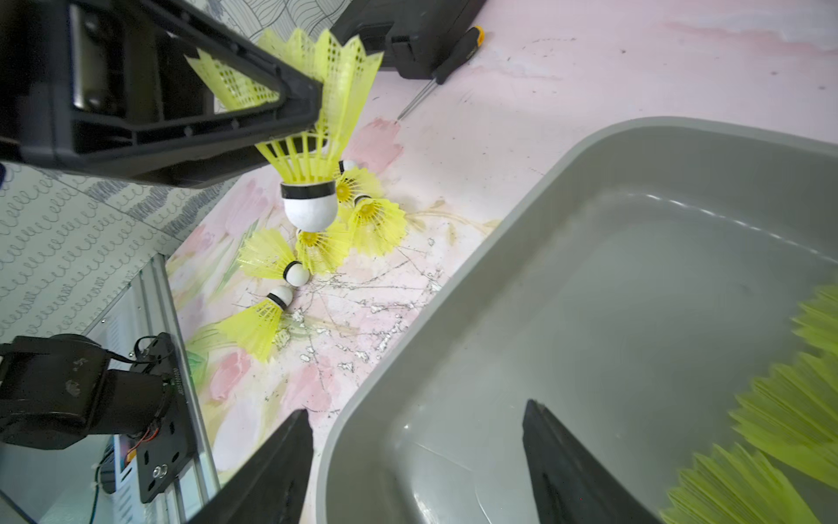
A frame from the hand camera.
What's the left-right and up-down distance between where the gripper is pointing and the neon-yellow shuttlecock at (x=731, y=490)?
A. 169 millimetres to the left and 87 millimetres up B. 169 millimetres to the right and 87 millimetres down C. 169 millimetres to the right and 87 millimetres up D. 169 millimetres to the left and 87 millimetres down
B

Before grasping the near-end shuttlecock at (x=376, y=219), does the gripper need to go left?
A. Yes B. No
A

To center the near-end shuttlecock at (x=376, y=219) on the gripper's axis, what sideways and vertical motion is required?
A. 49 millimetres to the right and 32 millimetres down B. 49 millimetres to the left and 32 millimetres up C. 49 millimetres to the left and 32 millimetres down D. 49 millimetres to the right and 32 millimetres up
C

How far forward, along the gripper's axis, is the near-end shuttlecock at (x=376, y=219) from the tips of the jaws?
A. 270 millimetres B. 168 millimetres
A

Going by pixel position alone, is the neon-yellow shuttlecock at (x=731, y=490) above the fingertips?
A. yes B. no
B

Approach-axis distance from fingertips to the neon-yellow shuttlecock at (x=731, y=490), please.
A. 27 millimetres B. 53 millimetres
A

